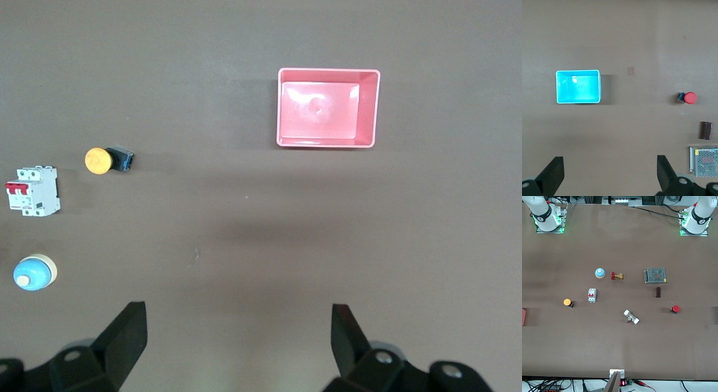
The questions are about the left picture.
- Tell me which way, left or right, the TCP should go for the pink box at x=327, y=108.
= right
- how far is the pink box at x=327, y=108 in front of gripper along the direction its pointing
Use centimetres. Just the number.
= 37.7
